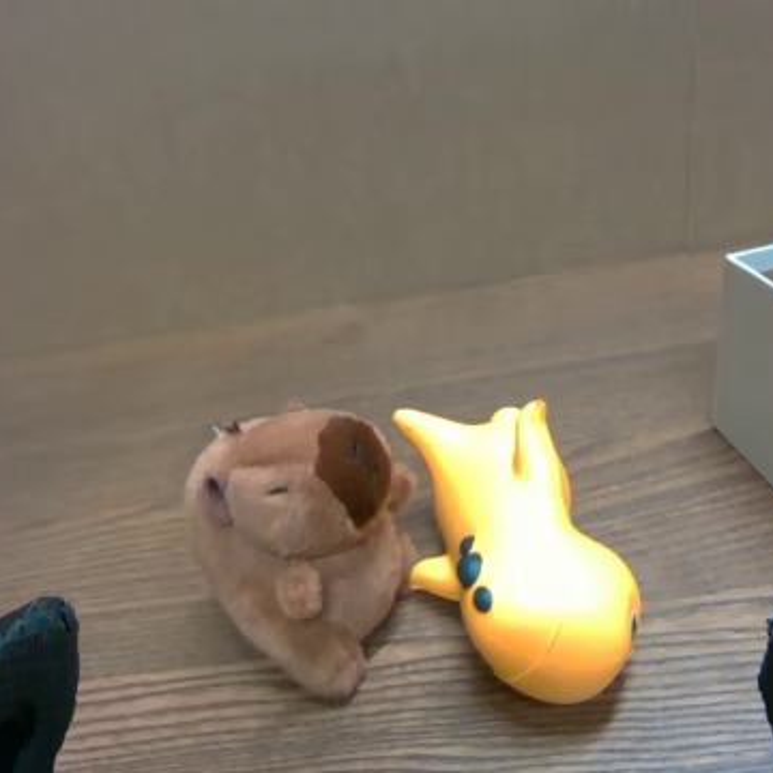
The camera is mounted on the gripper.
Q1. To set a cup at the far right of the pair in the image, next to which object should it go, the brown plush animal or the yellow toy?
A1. the yellow toy

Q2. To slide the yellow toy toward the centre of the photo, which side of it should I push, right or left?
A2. right

